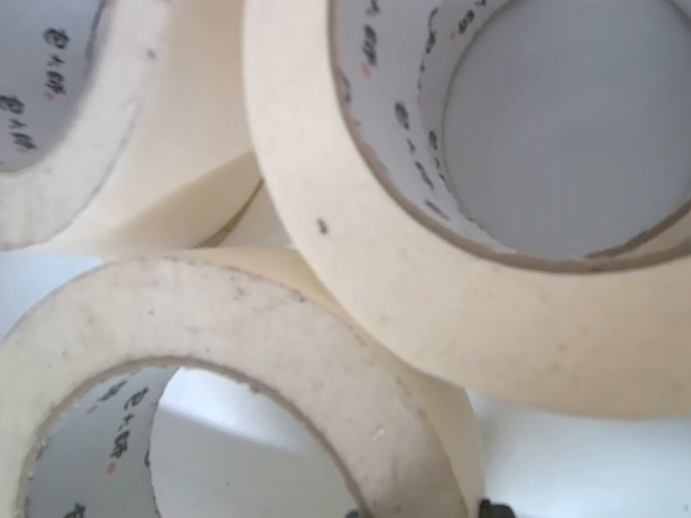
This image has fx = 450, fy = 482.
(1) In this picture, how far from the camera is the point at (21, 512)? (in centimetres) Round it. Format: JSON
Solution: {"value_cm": 11}
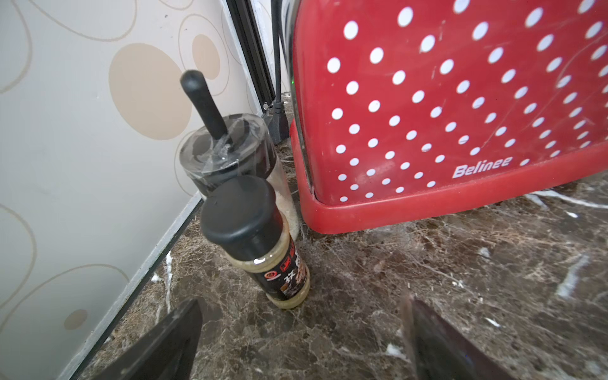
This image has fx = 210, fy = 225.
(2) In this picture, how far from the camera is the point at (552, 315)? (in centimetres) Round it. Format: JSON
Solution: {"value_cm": 14}
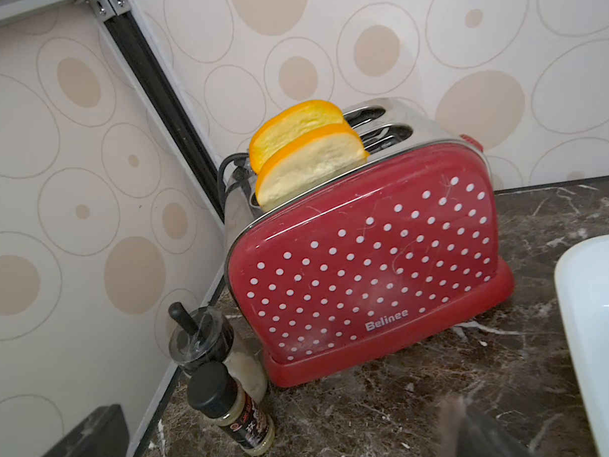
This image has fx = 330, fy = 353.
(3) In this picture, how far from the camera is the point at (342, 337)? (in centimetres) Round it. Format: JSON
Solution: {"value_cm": 34}
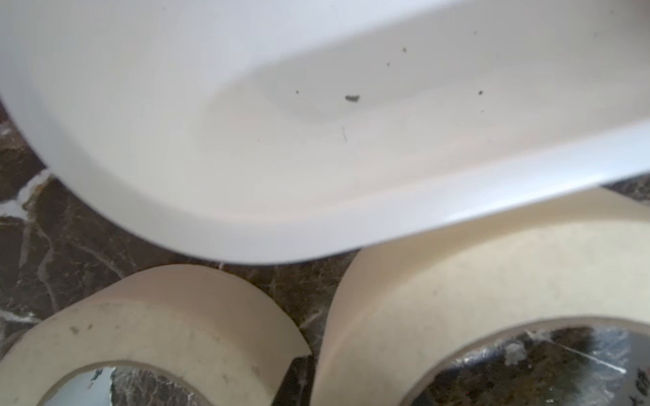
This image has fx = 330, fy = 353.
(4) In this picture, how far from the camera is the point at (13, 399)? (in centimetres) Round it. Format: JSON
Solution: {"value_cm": 12}
